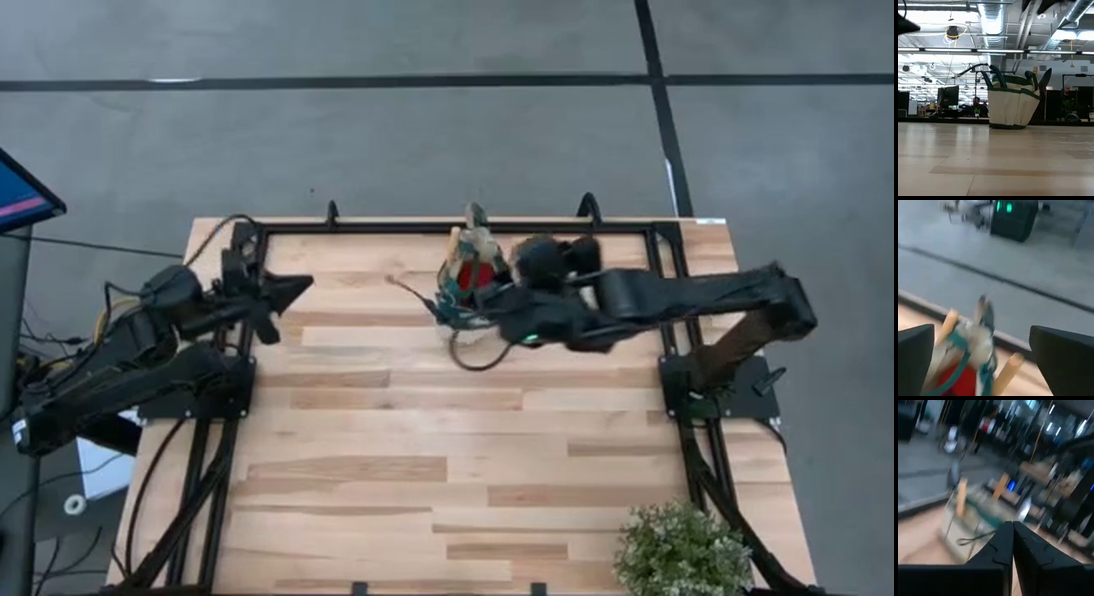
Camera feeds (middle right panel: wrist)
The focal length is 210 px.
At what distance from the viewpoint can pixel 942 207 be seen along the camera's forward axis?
3.218m

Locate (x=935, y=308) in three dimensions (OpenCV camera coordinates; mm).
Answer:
(-157, 27, 528)

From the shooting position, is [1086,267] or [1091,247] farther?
[1091,247]

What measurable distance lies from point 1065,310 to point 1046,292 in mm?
258

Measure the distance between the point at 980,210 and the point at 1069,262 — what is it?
1.614 metres

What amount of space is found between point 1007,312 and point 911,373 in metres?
1.792

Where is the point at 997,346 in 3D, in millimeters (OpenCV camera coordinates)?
(2, 111, 488)

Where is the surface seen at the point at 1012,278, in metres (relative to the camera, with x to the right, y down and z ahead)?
(0.157, -0.208, 2.244)

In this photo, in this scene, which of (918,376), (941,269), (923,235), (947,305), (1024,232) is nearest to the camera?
(918,376)

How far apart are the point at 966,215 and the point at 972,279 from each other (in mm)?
1552

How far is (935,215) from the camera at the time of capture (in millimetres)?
3005

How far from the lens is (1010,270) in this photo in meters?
2.338

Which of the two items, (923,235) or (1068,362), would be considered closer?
(1068,362)

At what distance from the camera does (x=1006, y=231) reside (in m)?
2.840

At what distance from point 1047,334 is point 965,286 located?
1.919 metres

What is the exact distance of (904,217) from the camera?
108.83 inches

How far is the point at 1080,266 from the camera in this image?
8.794ft

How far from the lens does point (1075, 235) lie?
3.274 m

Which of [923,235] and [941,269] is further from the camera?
[923,235]

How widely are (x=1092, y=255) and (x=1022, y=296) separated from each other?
1441 millimetres

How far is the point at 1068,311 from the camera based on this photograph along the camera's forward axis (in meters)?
2.023

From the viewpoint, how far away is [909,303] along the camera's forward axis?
53.4 centimetres

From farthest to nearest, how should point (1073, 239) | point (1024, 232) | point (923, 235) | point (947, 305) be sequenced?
point (1073, 239), point (1024, 232), point (923, 235), point (947, 305)
